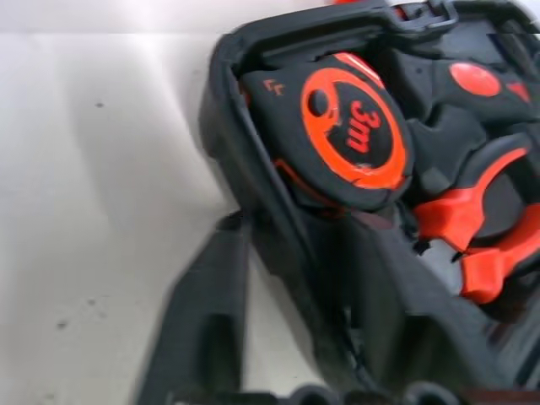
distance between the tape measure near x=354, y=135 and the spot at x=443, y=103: 2 inches
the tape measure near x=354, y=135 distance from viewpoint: 4 inches
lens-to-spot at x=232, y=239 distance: 3 inches
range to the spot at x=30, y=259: 3 inches
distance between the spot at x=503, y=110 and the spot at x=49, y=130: 7 inches
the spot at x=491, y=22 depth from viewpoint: 7 inches
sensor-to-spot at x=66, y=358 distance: 3 inches
